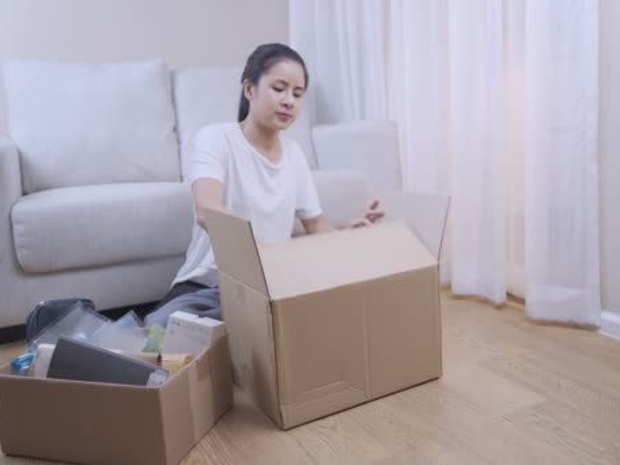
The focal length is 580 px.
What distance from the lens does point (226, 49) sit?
8.10 feet

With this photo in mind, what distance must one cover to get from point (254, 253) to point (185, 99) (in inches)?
54.4

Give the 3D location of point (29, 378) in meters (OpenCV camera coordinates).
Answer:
(-0.44, 0.23, 0.93)

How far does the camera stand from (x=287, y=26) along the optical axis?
256 cm

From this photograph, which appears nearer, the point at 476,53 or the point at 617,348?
the point at 617,348

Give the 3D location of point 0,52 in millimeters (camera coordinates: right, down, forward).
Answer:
(-1138, -663, 2176)

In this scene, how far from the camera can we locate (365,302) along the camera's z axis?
40.8 inches

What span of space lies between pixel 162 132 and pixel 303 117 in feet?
1.70

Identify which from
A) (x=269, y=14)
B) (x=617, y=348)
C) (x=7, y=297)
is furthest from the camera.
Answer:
(x=269, y=14)

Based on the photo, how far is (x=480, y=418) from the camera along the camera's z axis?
1.03m

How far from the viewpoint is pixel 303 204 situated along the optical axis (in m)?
1.46

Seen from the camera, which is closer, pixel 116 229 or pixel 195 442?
pixel 195 442

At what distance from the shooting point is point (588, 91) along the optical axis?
53.5 inches

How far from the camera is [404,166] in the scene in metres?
2.05

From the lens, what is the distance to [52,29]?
222 cm

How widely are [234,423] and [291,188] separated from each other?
1.89 feet

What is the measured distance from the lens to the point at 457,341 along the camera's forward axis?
1.41 m

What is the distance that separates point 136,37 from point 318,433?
188 cm

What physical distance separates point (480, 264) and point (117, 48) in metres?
1.63

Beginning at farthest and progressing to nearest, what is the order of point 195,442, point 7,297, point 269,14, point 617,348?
point 269,14
point 7,297
point 617,348
point 195,442

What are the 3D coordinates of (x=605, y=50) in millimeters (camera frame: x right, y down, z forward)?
(698, -428, 1347)

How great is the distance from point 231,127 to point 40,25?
50.9 inches

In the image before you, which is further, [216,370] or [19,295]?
[19,295]
